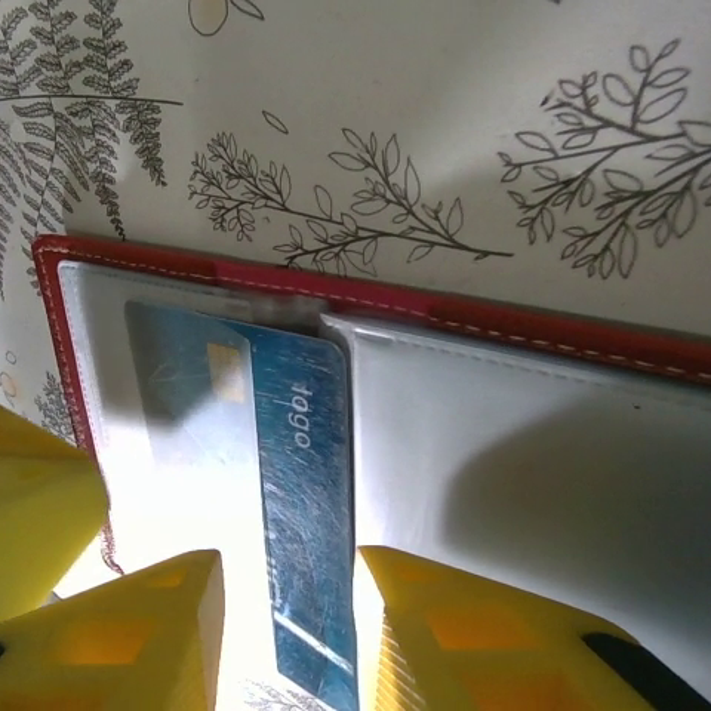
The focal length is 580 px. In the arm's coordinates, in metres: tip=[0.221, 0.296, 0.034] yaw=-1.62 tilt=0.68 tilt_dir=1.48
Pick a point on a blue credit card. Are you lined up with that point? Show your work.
Blue credit card: at (301, 474)
Going straight down, the gripper lands at: (356, 512)
Error right in the image ≈ -0.012 m
Error up in the image ≈ 0.003 m
Image right, in the arm's axes = (cos(yaw), sin(yaw)) = (cos(-1.62), sin(-1.62)) = (-0.049, -0.999)
Image up, in the arm's axes = (-sin(yaw), cos(yaw)) = (0.999, -0.049)
Move = error right × image right + error up × image up = -0.012 × (-0.049, -0.999) + 0.003 × (0.999, -0.049) = (0.004, 0.012) m
Target = tip + move = (0.221, 0.296) + (0.004, 0.012) = (0.225, 0.308) m
Distance to move = √(0.004² + 0.012²) = 0.013 m
Lined up (within 0.02 m)? 0.013 < 0.02, so yes
